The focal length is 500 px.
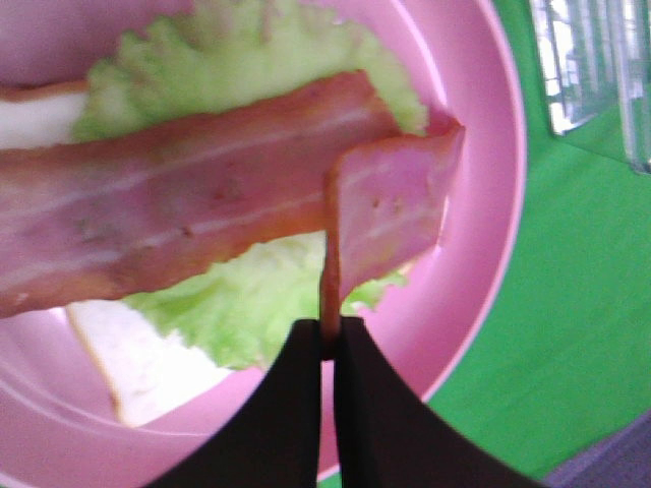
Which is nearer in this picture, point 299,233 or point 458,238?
point 299,233

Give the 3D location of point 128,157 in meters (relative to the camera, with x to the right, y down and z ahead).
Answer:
(-0.050, -0.016, 0.128)

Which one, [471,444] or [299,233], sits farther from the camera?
[299,233]

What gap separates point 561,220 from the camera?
0.261 meters

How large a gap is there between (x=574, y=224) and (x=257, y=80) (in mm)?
199

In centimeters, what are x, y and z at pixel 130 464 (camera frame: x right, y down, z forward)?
(-6.4, 8.0, 16.8)

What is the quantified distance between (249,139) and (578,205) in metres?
0.196

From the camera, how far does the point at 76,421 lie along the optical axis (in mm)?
165

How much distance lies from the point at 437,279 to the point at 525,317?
84 millimetres

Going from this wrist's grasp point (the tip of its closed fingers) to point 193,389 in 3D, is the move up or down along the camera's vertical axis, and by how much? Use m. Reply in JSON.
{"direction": "down", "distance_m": 0.024}

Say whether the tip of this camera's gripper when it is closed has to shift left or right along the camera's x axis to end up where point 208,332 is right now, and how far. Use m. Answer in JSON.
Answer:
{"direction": "left", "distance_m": 0.036}

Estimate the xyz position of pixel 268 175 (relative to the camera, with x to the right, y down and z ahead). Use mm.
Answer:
(-16, -14, 148)

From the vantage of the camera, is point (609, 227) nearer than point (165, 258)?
No

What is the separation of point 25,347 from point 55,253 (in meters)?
0.043

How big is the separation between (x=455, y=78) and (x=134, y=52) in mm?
113

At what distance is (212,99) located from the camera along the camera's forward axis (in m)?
0.138

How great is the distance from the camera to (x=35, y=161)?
12.3 centimetres

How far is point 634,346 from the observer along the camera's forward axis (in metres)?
0.326

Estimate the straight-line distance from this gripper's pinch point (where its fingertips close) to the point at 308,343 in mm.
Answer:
20

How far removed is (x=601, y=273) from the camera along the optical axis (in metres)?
0.289

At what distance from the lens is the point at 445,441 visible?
0.227 ft

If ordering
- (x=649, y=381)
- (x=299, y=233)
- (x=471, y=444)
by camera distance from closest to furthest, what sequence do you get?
(x=471, y=444)
(x=299, y=233)
(x=649, y=381)

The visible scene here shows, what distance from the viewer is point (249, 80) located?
14.2 cm

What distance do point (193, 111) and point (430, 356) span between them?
0.138 m

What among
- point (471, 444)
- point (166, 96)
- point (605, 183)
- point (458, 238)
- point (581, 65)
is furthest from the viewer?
point (605, 183)

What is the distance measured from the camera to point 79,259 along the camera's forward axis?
0.134 meters

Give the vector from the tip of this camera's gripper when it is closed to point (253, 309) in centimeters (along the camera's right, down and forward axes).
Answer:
(-2.3, -0.3, 4.3)
